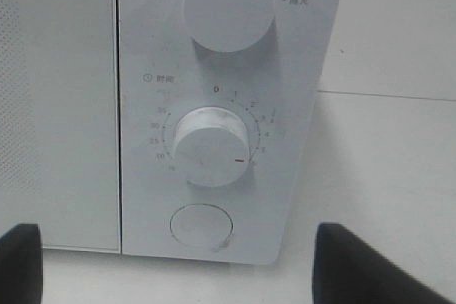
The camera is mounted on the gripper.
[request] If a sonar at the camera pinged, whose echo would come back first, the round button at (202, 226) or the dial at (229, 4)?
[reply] The dial.
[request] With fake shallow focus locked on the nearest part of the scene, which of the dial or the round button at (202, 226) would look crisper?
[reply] The dial.
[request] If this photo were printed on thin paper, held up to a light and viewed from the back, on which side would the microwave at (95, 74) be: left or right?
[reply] Right.
